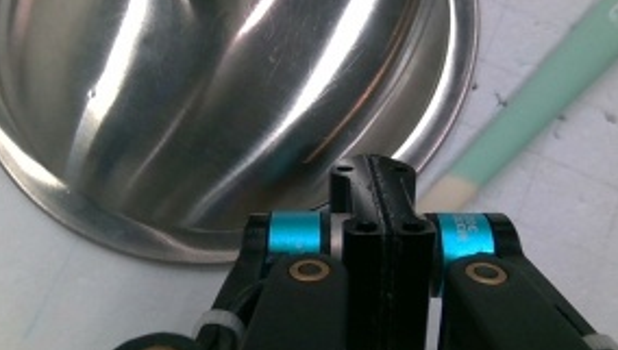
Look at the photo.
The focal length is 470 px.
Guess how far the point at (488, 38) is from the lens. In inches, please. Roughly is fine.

Around 5 in

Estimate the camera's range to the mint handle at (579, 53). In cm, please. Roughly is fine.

Around 13 cm

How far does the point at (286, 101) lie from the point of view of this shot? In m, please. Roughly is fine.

Around 0.12 m

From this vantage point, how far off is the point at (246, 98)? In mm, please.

Around 124 mm

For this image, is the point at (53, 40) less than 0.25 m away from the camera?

Yep

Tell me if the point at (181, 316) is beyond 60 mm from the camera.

Yep

